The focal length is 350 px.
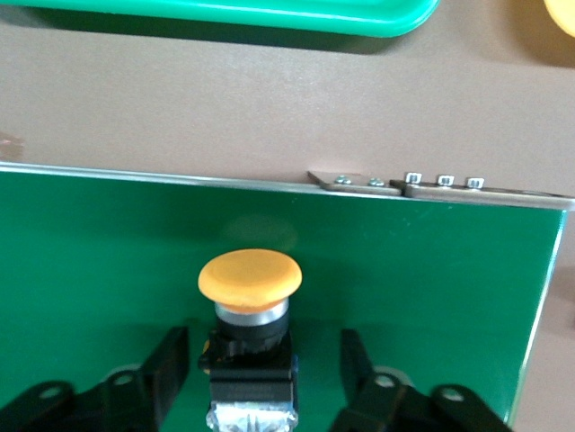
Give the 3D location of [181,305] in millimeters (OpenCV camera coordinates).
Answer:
(-48, 39, 155)

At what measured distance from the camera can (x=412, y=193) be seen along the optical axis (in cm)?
14.7

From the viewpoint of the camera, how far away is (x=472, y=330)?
0.540 feet

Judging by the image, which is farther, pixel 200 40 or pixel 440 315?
pixel 200 40

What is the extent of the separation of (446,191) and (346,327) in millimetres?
75

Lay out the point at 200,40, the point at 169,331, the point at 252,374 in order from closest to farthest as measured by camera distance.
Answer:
1. the point at 252,374
2. the point at 169,331
3. the point at 200,40

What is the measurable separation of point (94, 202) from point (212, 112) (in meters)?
0.090

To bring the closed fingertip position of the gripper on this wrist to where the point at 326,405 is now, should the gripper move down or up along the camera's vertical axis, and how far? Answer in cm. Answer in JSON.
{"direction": "down", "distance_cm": 3.2}

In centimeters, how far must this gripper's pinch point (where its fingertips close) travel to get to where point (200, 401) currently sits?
4.2

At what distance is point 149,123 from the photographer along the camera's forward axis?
0.205 metres

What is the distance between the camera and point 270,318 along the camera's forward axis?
0.414 feet

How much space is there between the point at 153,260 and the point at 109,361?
5.5 cm

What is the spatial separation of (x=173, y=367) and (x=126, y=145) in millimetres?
136

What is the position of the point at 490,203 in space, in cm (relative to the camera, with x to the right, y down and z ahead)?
(8.7, -0.6, 14.9)

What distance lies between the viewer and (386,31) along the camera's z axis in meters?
0.174

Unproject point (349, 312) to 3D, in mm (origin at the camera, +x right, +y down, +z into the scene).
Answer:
(27, 43, 159)

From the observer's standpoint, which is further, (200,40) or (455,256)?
(200,40)

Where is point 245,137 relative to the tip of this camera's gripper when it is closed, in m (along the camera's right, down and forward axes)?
(-0.015, -0.108, 0.044)

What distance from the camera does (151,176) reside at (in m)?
0.146

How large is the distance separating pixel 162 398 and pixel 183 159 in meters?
0.134

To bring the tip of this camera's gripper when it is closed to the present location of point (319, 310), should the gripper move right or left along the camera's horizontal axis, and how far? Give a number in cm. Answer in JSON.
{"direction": "right", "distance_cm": 2.4}

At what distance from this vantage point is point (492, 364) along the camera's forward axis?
0.557ft

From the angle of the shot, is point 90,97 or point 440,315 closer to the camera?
point 440,315

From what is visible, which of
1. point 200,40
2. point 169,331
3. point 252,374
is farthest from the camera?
point 200,40

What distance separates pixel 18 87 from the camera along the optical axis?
199 millimetres

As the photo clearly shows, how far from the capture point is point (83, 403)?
10.7cm
